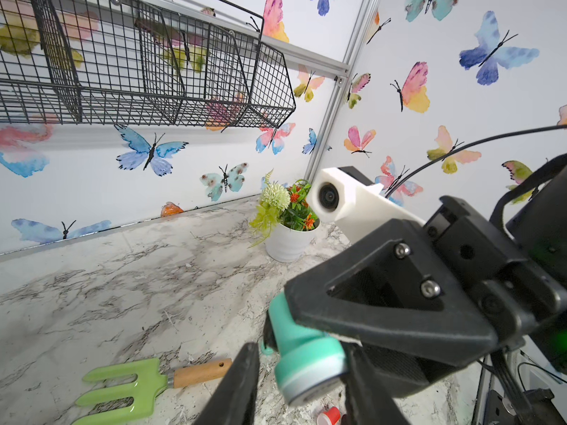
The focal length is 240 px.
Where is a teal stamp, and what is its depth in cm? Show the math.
Location: (296, 342)
Edge pixels: (278, 350), (340, 343)
Span in pixels = √((340 - 278)² + (350 - 343)²) = 62 px
Physical span ≈ 2.2 cm
Depth = focal length · physical span / span in pixels = 240 · 2.2 / 62 = 8.5 cm
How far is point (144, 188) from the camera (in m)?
0.534
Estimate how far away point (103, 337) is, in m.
0.360
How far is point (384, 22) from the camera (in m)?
0.670
